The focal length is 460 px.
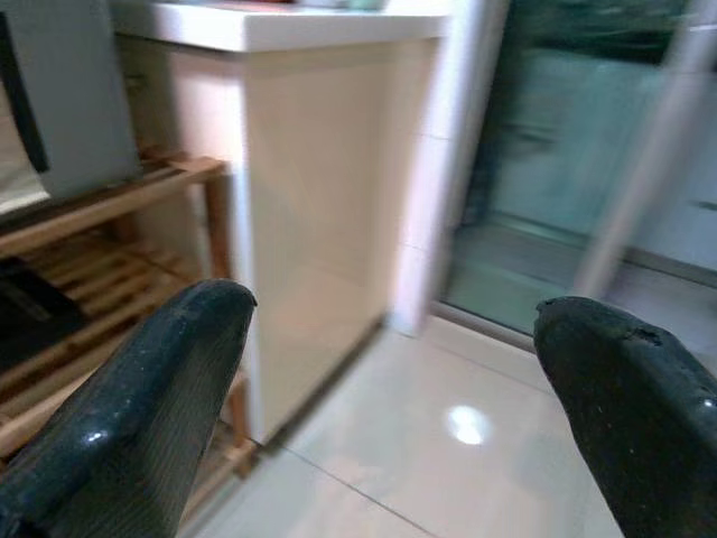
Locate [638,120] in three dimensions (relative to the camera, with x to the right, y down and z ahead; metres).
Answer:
(0.537, -0.273, 0.859)

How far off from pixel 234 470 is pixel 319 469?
158mm

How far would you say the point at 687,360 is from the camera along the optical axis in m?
0.07

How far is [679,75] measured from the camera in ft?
2.60

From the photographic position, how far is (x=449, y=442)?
898 millimetres

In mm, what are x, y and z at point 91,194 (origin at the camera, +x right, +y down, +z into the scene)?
(-276, -72, 467)

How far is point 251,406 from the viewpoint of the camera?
0.79 m

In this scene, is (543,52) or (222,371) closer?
(222,371)

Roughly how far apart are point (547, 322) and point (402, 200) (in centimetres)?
90.6

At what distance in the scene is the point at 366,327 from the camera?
108.5 cm

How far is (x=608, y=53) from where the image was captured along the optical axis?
33.56 inches

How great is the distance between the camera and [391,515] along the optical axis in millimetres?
790

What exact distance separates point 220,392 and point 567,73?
1.01m

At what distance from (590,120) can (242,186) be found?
72.8 centimetres

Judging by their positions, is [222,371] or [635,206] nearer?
[222,371]

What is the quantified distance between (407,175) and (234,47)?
1.804ft

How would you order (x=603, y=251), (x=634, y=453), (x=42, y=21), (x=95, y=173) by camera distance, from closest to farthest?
(x=634, y=453)
(x=42, y=21)
(x=95, y=173)
(x=603, y=251)

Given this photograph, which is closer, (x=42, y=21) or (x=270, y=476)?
(x=42, y=21)

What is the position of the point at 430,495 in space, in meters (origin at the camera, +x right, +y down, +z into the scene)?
(0.133, 0.422, 0.816)

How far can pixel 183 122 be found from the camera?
556 mm

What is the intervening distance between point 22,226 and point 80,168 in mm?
74

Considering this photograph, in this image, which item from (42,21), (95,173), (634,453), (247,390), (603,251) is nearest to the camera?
(634,453)

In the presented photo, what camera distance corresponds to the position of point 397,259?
1.08 metres
